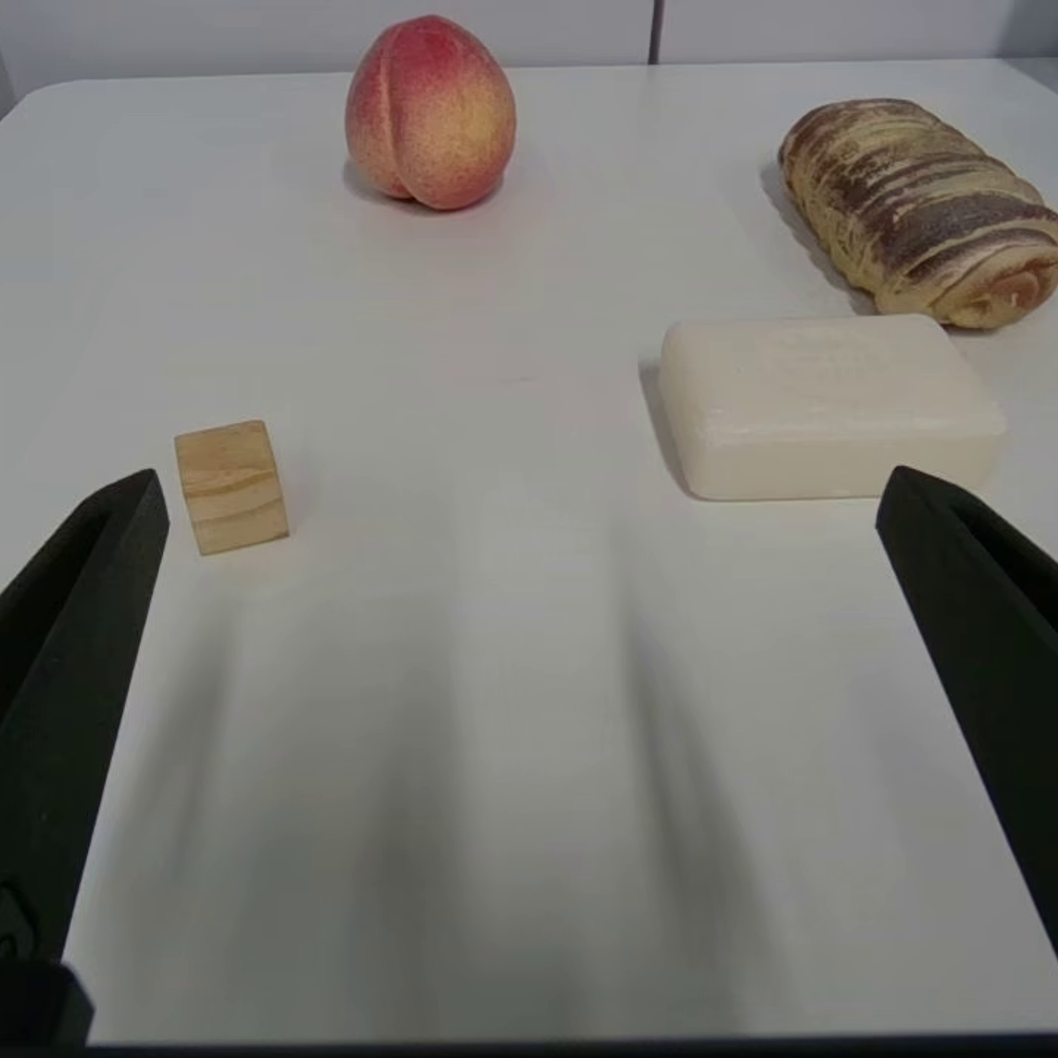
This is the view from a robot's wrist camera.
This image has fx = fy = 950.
Can you estimate how long the white soap bar at (x=823, y=406) is (inches)? 3.6 inches end to end.
Planning a pinch grasp: is the small wood cube at (x=232, y=485) narrower than the 2.1 inches finger gap? Reply YES or NO. YES.
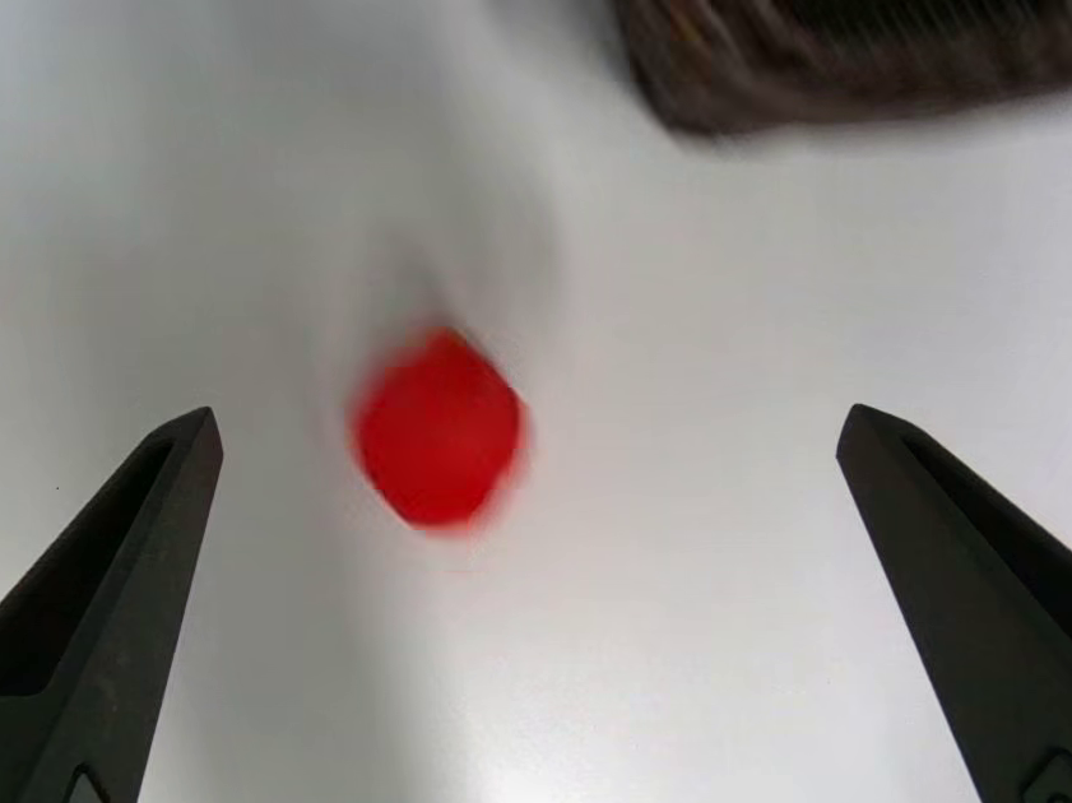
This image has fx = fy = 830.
Planning a pinch grasp: is the duck at (x=437, y=428) narrower than the 1 inch finger gap? Reply YES or NO. NO.
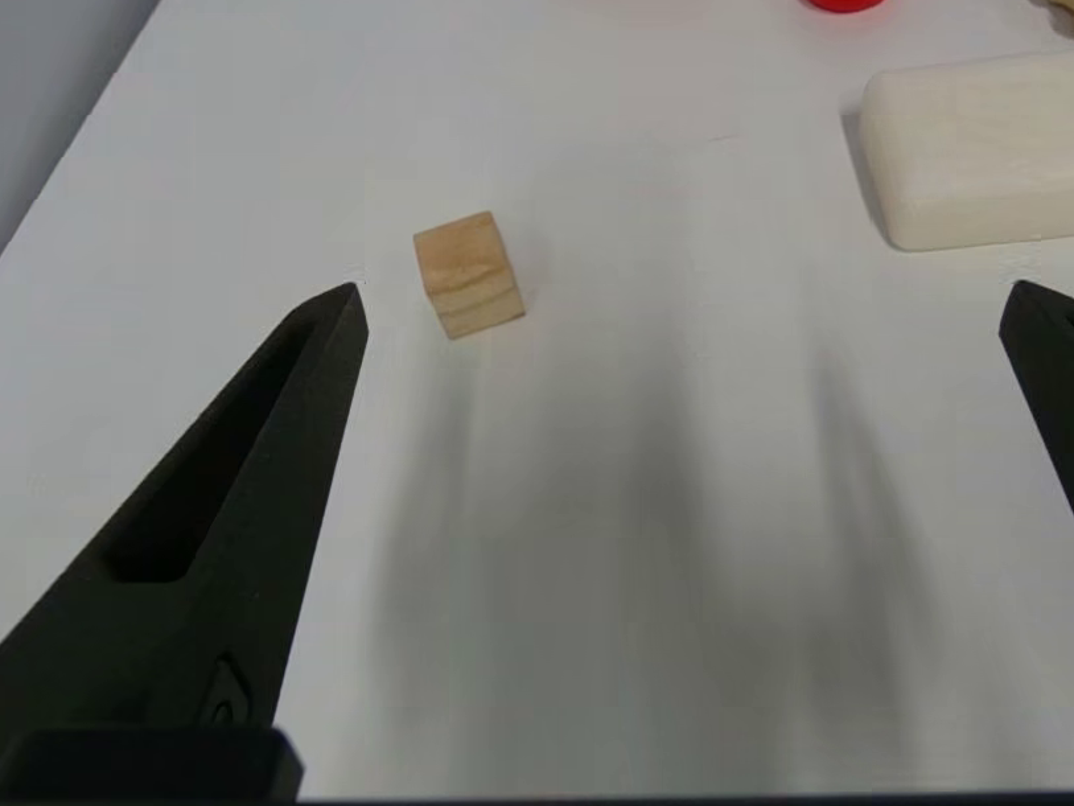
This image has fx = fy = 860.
Planning a pinch grasp: is the wooden cube at (x=468, y=274) narrower than the 0.6 inches finger gap? Reply YES or NO. NO.
